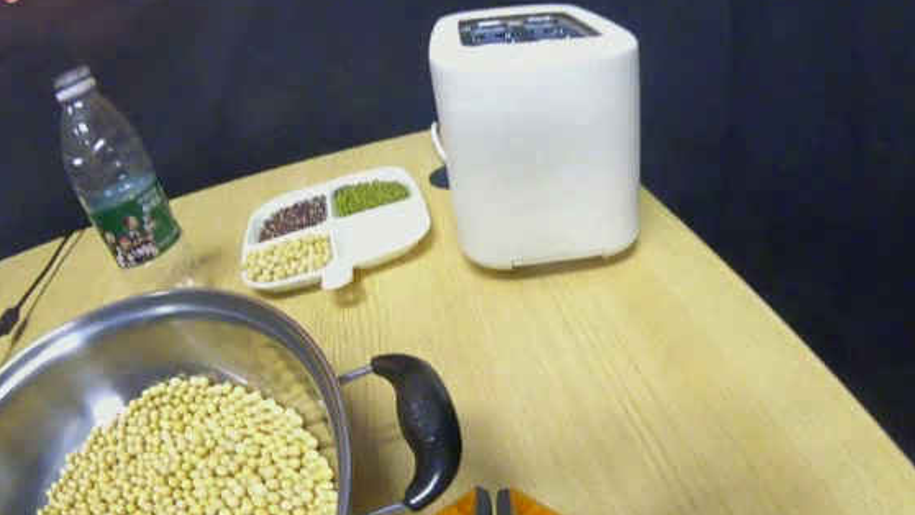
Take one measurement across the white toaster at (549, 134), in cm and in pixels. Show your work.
Physical span ≈ 11.7 cm
Opposite edges: (437, 143), (638, 127)
Span in pixels = √((638 − 437)² + (143 − 127)²) = 202 px
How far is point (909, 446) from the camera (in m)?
0.542
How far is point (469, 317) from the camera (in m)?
0.315
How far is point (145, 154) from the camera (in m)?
0.309
